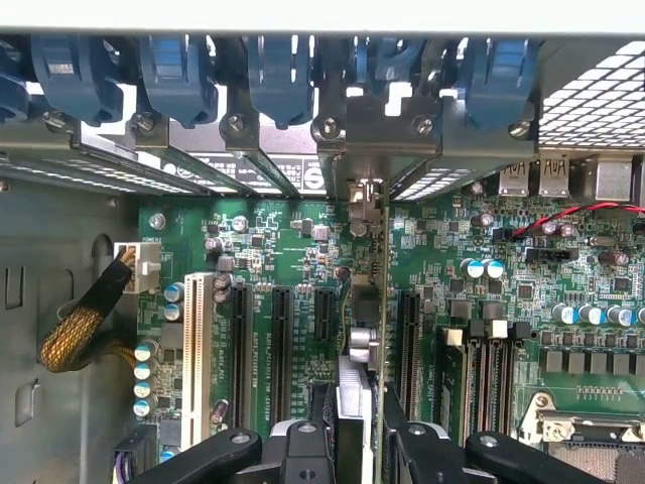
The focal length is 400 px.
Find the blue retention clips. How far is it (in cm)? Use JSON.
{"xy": [277, 75], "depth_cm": 7.2}
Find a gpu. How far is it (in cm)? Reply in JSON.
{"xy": [360, 342], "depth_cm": 13.5}
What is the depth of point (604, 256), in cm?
18.8
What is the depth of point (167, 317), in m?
0.194
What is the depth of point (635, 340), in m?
0.191
